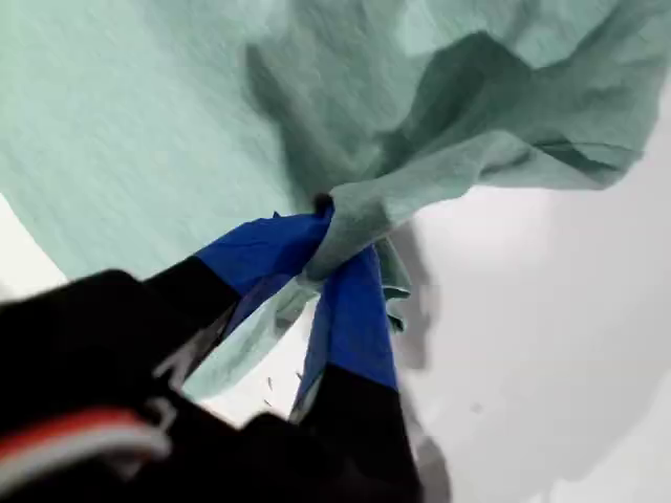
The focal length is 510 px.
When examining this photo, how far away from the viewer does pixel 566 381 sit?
0.844 ft

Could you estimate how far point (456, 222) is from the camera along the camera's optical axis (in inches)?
9.12

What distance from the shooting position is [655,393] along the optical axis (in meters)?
0.25

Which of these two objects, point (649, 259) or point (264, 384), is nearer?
point (649, 259)

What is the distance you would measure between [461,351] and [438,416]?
5.0 cm

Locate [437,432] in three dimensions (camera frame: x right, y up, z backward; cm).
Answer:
(6.1, -10.5, -29.9)

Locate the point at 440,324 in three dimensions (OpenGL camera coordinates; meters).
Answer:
(0.055, -0.037, -0.263)

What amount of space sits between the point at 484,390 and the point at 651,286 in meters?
0.10

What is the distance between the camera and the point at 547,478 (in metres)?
0.29

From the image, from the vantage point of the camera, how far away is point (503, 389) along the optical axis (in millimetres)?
271

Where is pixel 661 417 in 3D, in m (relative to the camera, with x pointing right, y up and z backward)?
(0.160, -0.081, -0.252)

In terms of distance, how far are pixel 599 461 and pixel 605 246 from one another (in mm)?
131

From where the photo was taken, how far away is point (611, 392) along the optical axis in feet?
0.83

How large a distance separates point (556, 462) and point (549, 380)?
0.06m

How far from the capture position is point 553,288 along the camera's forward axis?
0.23 m

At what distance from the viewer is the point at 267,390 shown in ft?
1.04

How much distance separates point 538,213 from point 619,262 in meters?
0.04

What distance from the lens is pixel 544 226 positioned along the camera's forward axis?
22.2 cm

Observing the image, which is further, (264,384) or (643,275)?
(264,384)

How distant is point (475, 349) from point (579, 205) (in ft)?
0.29
